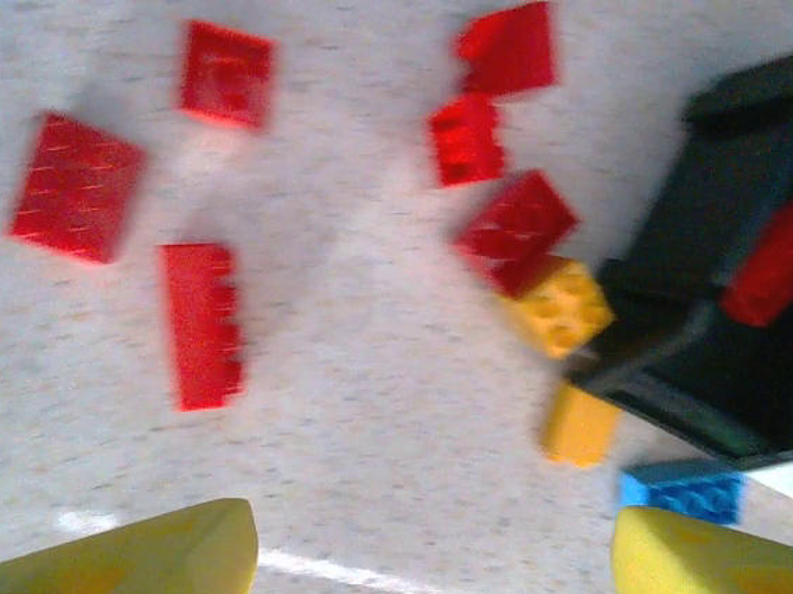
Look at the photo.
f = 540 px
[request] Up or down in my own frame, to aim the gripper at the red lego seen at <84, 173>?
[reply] Up.
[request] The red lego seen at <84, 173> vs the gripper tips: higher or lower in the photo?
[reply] Higher.
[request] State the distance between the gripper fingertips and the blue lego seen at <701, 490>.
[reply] 254 millimetres.
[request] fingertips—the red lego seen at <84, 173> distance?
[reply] 183 millimetres.
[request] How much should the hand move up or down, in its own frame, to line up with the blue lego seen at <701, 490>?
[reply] 136 millimetres down.
